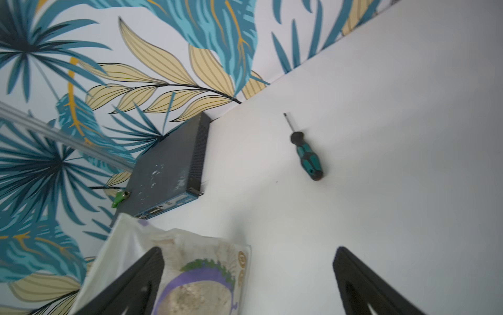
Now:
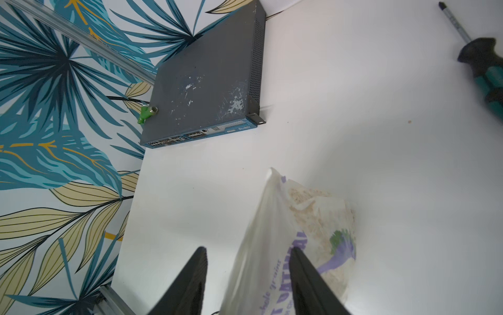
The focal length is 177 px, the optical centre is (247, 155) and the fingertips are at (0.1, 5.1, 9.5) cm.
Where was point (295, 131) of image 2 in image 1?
[220, 197]
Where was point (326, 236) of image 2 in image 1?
[184, 261]
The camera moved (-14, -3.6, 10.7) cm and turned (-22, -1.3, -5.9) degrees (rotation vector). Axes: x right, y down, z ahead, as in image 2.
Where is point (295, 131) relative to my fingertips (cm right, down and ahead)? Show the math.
Same point in image 1: (220, 197)
Lens distortion: small
With the camera's turn undone = (220, 197) rotated by (22, 1.3, 5.9) degrees = (224, 125)
Disparity in x = 224 - 295 = -71 px
Pixels from centre = 224 - 247 = -23 px
Depth = (focal length · move right - pixels from centre · move ahead) / disparity = (177 · (-14) - (-23) · 10.7) / (-71) = (-2478 - (-246.1)) / (-71) = -2231.9 / (-71) = 31.4 cm
Right of the camera ≈ 8.5 cm
Down from the camera ≈ -4.0 cm
From the fingertips = (right, down, depth) - fingertips = (8.5, -4.0, 31.4) - (0.1, 5.1, 9.5) = (8.4, -9.1, 21.9) cm
Would closing now pinch that exact spot? no
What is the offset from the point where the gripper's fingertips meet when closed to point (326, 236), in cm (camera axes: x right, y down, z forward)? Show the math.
Same point in image 1: (184, 261)
Lens distortion: small
With the camera's turn undone = (184, 261) rotated by (22, 1.3, 5.9) degrees = (190, 177)
Disparity in x = 190 - 326 = -136 px
Pixels from centre = 190 - 247 = -57 px
Depth = (focal length · move right - pixels from centre · move ahead) / disparity = (177 · (-14) - (-57) · 10.7) / (-136) = (-2478 - (-609.9)) / (-136) = -1868.1 / (-136) = 13.7 cm
Right of the camera ≈ 6.2 cm
Down from the camera ≈ 5.9 cm
From the fingertips = (right, down, depth) - fingertips = (6.2, 5.9, 13.7) - (0.1, 5.1, 9.5) = (6.1, 0.8, 4.2) cm
Would closing now pinch that exact spot? no
